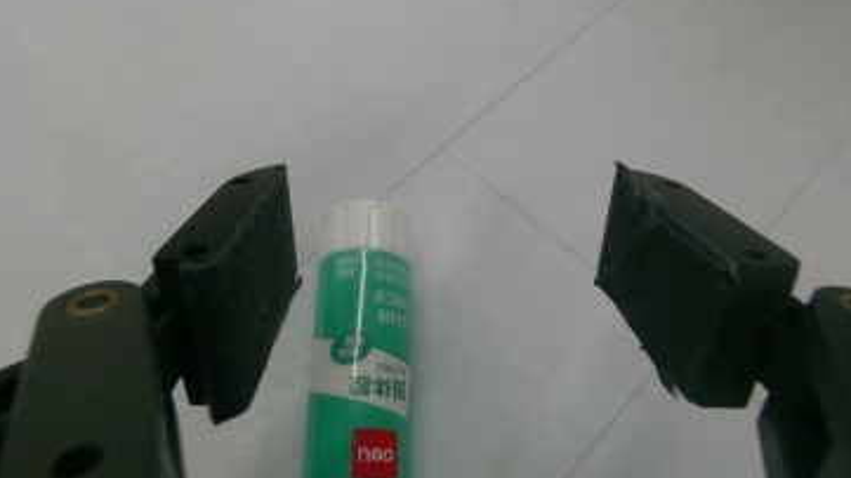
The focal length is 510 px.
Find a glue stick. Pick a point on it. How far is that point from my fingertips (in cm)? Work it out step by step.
Where the fingertips would meet: pixel (437, 230), depth ≈ 10.8 cm
Glue stick: pixel (357, 446), depth ≈ 10.8 cm
Ahead = object depth − fingertip depth = 10.8 − 10.8 = 0.0 cm
Right of the fingertips ≈ -1.7 cm
Down from the fingertips ≈ 4.6 cm
Straight-line distance = √(ahead² + right² + down²) = √(0.0² + (-1.7)² + 4.6²) = 4.9 cm
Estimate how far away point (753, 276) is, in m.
0.074
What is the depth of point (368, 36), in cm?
19.5
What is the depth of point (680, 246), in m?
0.085
